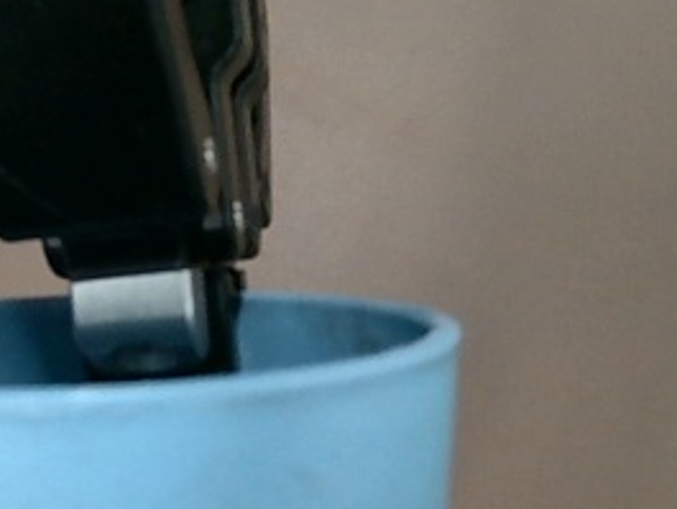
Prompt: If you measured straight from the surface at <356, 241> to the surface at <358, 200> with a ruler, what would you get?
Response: Around 27 mm

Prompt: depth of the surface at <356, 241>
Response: Around 617 mm

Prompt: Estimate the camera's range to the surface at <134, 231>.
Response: Around 140 mm

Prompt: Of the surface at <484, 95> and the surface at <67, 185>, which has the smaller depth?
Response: The surface at <67, 185>

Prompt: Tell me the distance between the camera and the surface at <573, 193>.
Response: Around 644 mm

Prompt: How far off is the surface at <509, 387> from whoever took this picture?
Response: Around 592 mm

